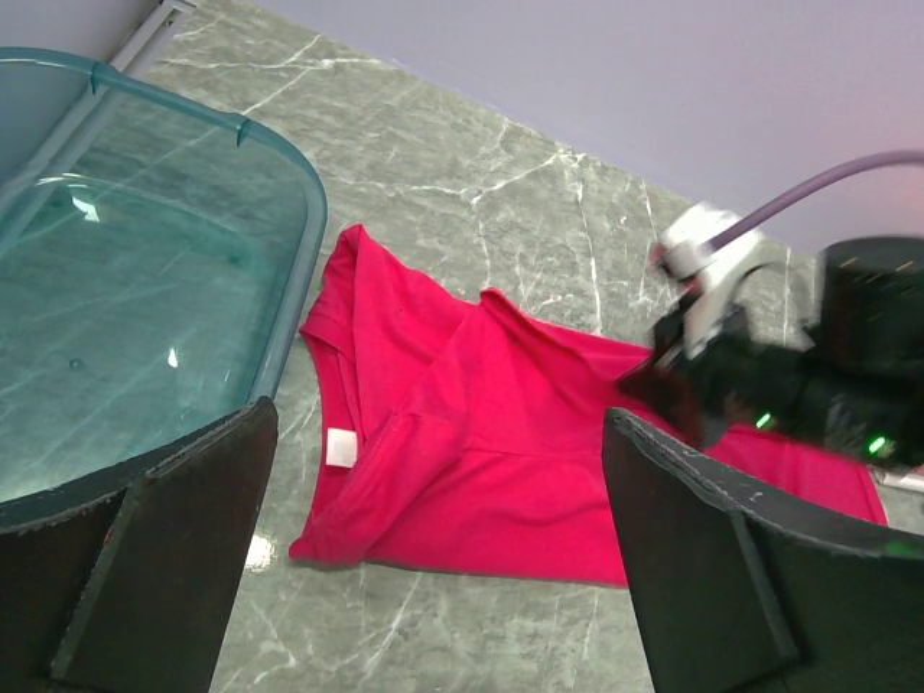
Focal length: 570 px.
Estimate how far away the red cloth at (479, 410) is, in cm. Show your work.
True size ≈ 23.7 cm
Edge pixels: (467, 572), (489, 291)
Size in pixels = sqrt((489 - 467)^2 + (572 - 291)^2) = 282 px
Distance from the camera = focal length * true size / size in pixels = 570 * 23.7 / 282 = 47.9 cm
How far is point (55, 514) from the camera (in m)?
0.07
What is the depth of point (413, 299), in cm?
47.0
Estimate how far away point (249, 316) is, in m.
0.43
